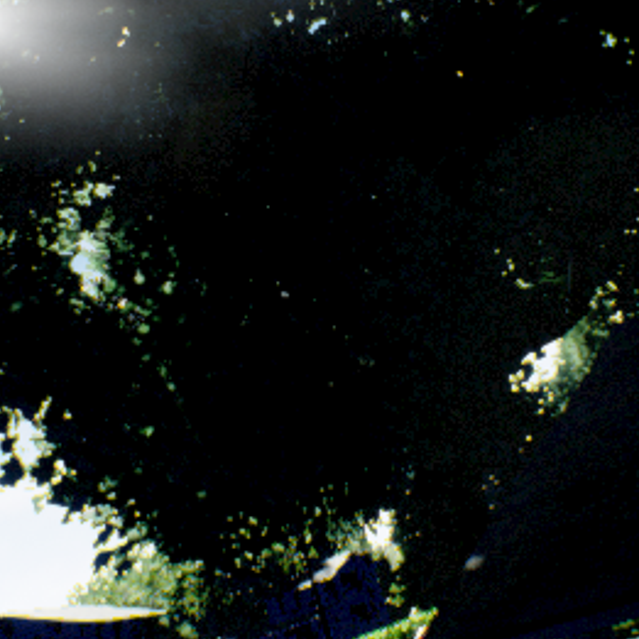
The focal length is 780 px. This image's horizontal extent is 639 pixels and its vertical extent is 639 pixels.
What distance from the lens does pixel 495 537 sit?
5506 millimetres

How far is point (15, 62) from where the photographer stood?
11720 millimetres

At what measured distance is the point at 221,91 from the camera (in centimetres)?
1453

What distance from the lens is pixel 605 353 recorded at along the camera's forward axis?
857 centimetres

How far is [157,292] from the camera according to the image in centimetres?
1064

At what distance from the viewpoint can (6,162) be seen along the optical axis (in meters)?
12.6

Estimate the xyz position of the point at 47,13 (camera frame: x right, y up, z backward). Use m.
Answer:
(-4.34, 4.93, -11.65)

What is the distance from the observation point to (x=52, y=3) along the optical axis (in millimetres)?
11594

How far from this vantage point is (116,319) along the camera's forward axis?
12085mm

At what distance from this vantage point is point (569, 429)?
6.79 meters
